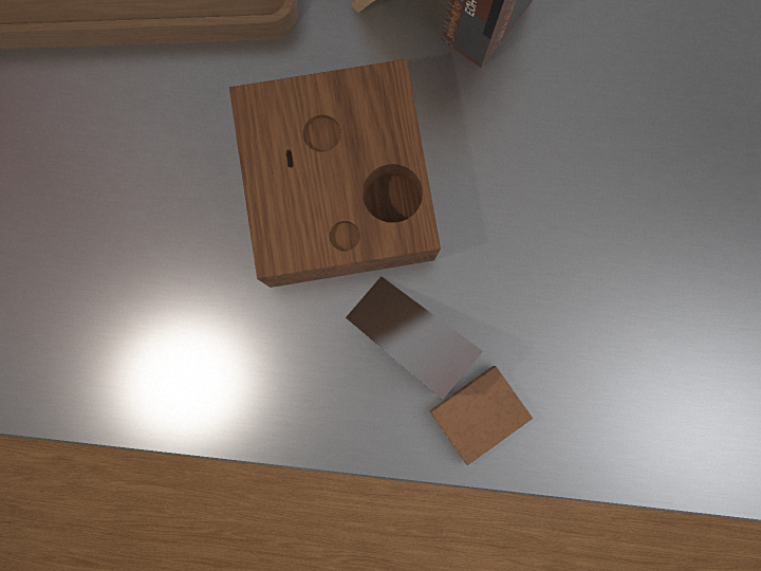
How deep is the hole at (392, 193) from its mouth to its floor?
2.9 centimetres
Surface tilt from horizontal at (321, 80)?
0°
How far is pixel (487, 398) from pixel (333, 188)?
19.2 centimetres
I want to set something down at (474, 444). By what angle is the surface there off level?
0°
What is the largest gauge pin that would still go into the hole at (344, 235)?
2.2 centimetres
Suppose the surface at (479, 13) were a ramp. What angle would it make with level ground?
90°
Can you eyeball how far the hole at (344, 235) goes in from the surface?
0.6 centimetres
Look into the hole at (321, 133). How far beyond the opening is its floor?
0.6 centimetres
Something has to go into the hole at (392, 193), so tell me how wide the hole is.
4.3 centimetres
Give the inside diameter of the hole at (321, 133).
2.7 centimetres
